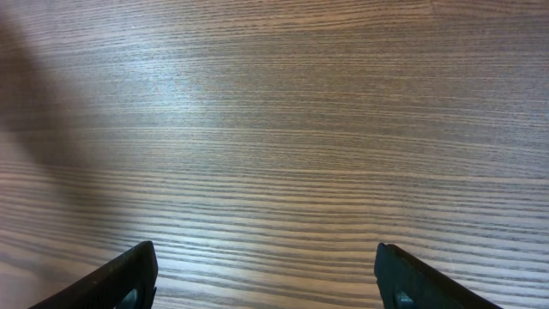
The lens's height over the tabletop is 9.7 inches.
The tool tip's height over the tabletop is 6.2 inches.
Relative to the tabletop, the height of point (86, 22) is 0.0 inches.
